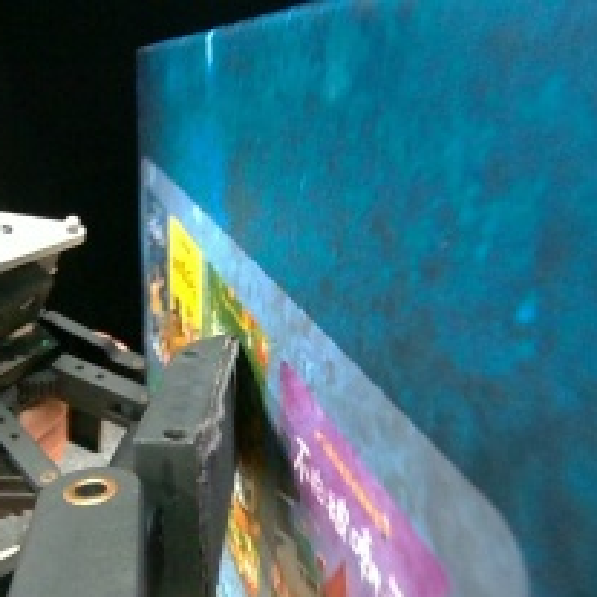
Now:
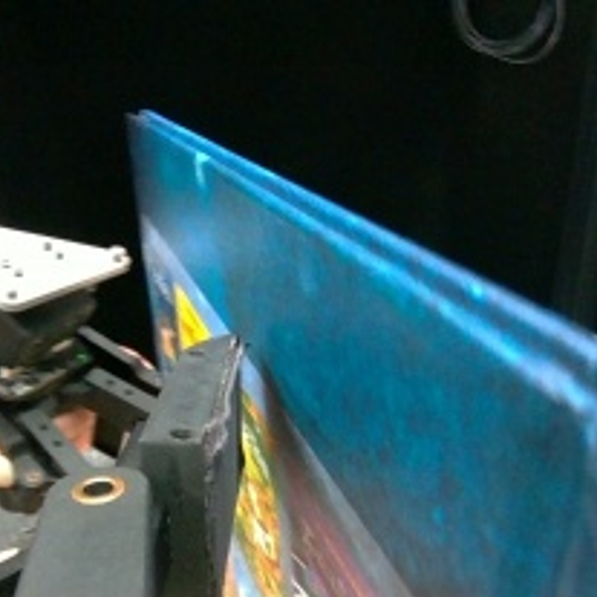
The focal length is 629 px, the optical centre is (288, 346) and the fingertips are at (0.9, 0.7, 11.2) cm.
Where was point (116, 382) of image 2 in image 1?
[87, 366]
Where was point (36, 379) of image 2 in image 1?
out of view
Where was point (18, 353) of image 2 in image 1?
out of view
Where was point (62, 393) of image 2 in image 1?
[24, 382]
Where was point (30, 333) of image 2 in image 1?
out of view
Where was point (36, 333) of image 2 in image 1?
out of view
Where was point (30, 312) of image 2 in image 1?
out of view
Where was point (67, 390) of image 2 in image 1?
[31, 379]
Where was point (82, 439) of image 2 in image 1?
[57, 434]
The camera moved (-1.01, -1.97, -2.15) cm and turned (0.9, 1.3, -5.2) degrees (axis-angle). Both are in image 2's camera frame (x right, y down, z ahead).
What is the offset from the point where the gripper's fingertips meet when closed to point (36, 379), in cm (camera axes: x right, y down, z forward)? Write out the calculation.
In image 1: out of view, so can't triangulate
Depth: about 27.9 cm
Right of the camera = (x - centre x) * depth / focal length = (36 - 288) * 27.9 / 629 = -11.2 cm
Down from the camera = (y - centre y) * depth / focal length = (379 - 346) * 27.9 / 629 = 1.5 cm
From the fingertips = (right, down, depth) - fingertips = (-11.2, 1.5, 27.9) - (0.9, 0.7, 11.2) = (-12.1, 0.8, 16.7) cm
Between the fingers? no
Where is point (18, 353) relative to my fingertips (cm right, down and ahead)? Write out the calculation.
In image 1: out of view, so can't triangulate
Depth: about 26.4 cm
Right of the camera = (x - centre x) * depth / focal length = (18 - 288) * 26.4 / 629 = -11.3 cm
Down from the camera = (y - centre y) * depth / focal length = (353 - 346) * 26.4 / 629 = 0.3 cm
From the fingertips = (right, down, depth) - fingertips = (-11.3, 0.3, 26.4) - (0.9, 0.7, 11.2) = (-12.2, -0.4, 15.2) cm
Between the fingers? no
